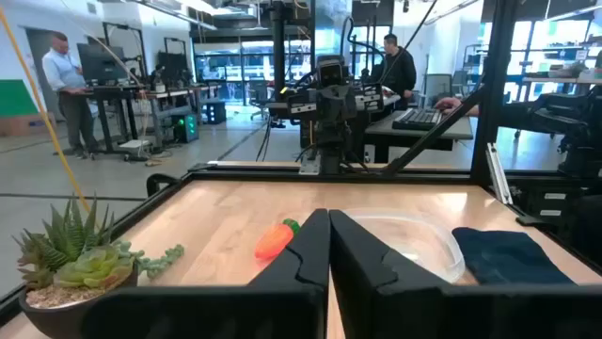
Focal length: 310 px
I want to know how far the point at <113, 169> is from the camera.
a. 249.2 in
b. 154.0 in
b
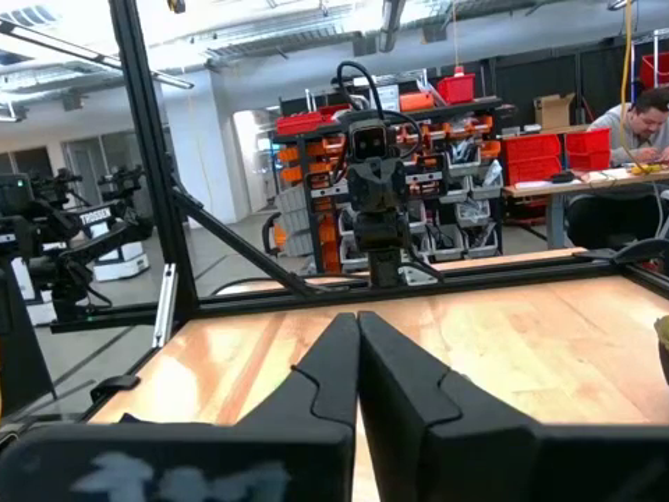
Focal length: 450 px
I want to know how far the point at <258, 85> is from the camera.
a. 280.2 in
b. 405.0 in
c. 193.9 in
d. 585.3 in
c
